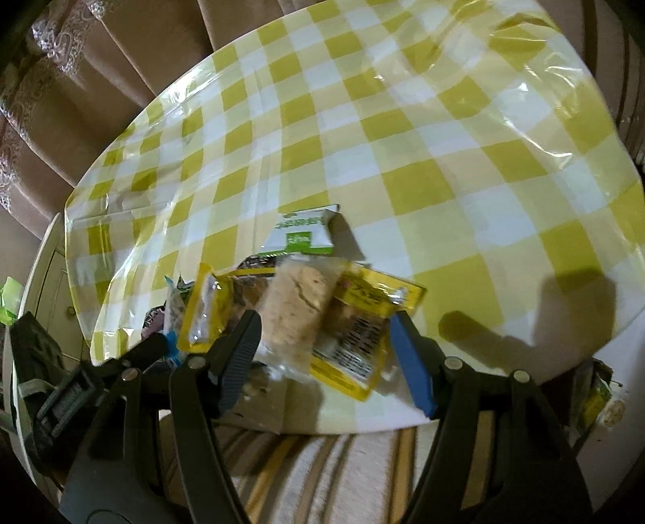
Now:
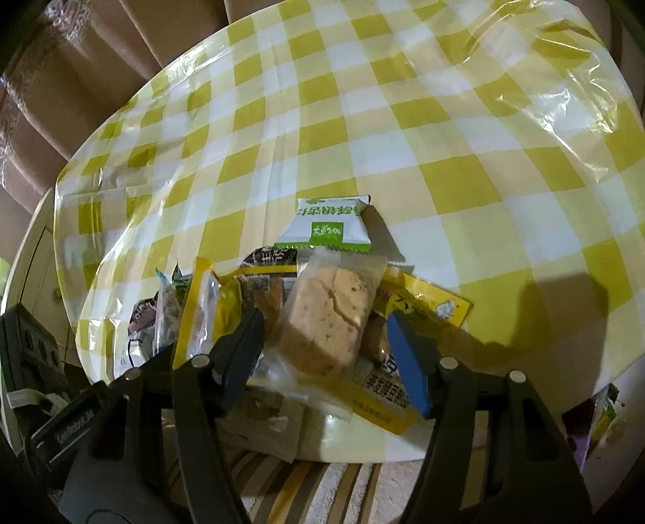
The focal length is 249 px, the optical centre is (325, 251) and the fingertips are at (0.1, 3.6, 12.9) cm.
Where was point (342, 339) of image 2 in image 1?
[303, 317]
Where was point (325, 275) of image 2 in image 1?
[294, 271]
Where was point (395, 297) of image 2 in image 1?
[353, 286]
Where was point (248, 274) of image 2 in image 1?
[239, 275]
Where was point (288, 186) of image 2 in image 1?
[273, 201]
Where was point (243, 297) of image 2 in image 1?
[234, 290]
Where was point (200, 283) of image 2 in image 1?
[202, 282]
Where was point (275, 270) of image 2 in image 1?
[260, 271]
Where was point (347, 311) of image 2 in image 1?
[309, 297]
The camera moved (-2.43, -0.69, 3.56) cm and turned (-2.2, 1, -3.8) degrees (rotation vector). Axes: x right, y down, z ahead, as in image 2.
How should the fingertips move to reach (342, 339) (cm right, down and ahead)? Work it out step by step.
Same point in image 1: (303, 317)
Lens distortion: small
With the camera's turn undone = (303, 317) rotated by (2.2, -1, 3.8) degrees = (295, 305)
Shift in x = 295 - 342 = -47 px
Pixels from centre = 295 - 325 = -30 px
Depth = (focal length * move right - pixels from centre * move ahead) / shift = (249 * (-2.43) - (-30) * 3.56) / (-47) = (-605.07 - (-106.8)) / (-47) = -498.27 / (-47) = 10.6 cm
Right of the camera: about 0.7 cm
Down from the camera: about 4.0 cm
From the fingertips = (right, down, depth) - fingertips = (0.7, 4.0, 10.6) - (0.1, 3.6, 12.9) = (0.6, 0.4, -2.3) cm
Between the fingers? yes
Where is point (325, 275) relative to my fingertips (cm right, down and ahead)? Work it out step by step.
Same point in image 1: (294, 271)
Lens distortion: small
With the camera's turn undone = (294, 271) rotated by (2.2, -1, 3.8) degrees = (289, 259)
Shift in x = 289 - 325 = -36 px
Pixels from centre = 289 - 325 = -36 px
Depth = (focal length * move right - pixels from centre * move ahead) / shift = (249 * (-2.43) - (-36) * 3.56) / (-36) = (-605.07 - (-128.16)) / (-36) = -476.91 / (-36) = 13.2 cm
Right of the camera = (x - centre x) * depth / focal length = (325 - 325) * 13.2 / 249 = 0.0 cm
Down from the camera = (y - centre y) * depth / focal length = (275 - 251) * 13.2 / 249 = 1.3 cm
From the fingertips = (right, down, depth) - fingertips = (0.0, 1.3, 13.2) - (0.1, 3.6, 12.9) = (-0.1, -2.3, 0.3) cm
Between the fingers? no
